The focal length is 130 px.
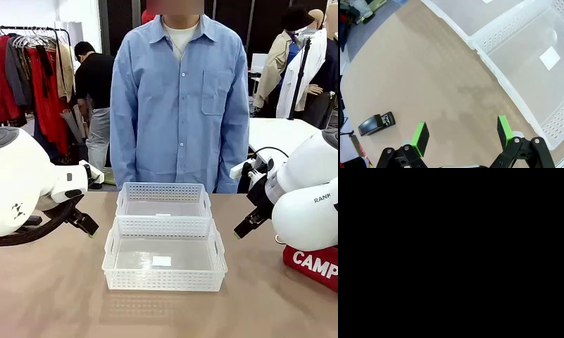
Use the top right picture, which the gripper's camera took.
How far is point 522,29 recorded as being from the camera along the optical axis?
0.230 meters

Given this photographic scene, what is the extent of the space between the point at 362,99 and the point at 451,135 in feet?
0.925

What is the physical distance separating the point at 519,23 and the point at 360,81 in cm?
44.4

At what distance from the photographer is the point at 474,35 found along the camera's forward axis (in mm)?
176

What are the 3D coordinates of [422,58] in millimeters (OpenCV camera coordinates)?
(-66, -62, 274)

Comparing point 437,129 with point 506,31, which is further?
point 437,129

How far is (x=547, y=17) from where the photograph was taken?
21.6 cm

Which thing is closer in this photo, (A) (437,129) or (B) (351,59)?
(A) (437,129)

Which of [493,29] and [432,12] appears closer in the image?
[493,29]

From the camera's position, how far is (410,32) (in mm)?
291

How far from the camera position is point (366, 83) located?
310 millimetres

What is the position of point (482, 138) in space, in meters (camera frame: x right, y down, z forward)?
(0.059, 0.102, 0.230)

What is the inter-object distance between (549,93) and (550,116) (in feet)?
0.155

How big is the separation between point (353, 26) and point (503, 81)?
282.2cm

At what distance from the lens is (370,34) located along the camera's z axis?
156.5 centimetres

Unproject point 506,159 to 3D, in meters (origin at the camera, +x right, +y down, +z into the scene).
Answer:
(0.037, 0.050, 0.071)

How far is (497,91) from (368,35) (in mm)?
2108

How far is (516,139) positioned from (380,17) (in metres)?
2.191

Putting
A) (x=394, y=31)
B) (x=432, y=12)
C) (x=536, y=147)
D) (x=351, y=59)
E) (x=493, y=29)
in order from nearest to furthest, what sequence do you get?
(x=536, y=147) < (x=493, y=29) < (x=432, y=12) < (x=394, y=31) < (x=351, y=59)

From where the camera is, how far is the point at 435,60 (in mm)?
267

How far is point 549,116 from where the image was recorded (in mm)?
201

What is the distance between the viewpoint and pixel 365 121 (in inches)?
9.47

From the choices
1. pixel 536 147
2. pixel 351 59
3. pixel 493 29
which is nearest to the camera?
pixel 536 147
